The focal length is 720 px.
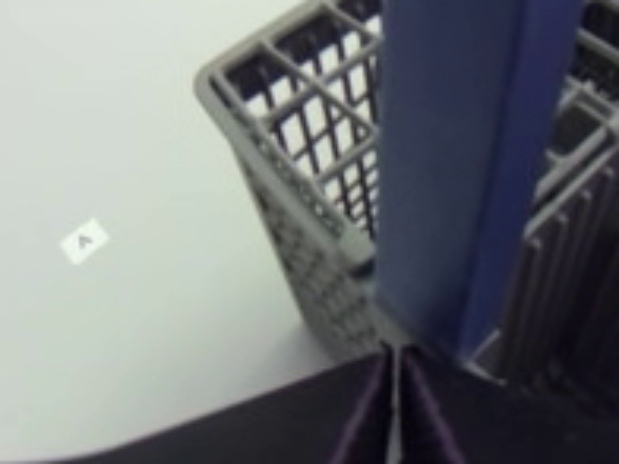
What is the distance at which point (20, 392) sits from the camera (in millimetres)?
247

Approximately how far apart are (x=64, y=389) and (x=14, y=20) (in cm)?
22.8

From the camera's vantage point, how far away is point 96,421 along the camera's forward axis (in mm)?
237

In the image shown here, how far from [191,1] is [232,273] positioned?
0.534 ft

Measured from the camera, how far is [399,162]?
89mm

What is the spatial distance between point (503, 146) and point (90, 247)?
0.755 feet

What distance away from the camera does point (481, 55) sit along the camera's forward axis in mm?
67

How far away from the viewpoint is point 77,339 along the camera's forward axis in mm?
255

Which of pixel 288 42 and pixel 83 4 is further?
pixel 83 4

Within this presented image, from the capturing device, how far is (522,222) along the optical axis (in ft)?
0.309

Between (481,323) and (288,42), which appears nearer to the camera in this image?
(481,323)

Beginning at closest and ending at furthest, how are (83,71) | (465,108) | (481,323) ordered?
(465,108) → (481,323) → (83,71)

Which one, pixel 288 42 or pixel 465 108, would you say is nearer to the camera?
pixel 465 108

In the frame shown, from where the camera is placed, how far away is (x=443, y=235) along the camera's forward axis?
0.303 feet

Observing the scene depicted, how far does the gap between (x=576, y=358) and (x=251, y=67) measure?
0.127 metres

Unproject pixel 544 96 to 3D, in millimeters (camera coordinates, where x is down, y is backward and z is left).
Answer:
(-14, -73, -25)

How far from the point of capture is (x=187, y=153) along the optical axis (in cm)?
29.6

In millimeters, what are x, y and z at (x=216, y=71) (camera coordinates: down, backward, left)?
(-34, -150, 20)

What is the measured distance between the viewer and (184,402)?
0.776ft

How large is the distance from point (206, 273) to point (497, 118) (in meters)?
0.202

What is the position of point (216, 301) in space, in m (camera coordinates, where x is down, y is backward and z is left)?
(0.025, -0.256, 0.034)

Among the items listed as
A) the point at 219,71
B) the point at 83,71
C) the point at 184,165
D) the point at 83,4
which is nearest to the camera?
the point at 219,71
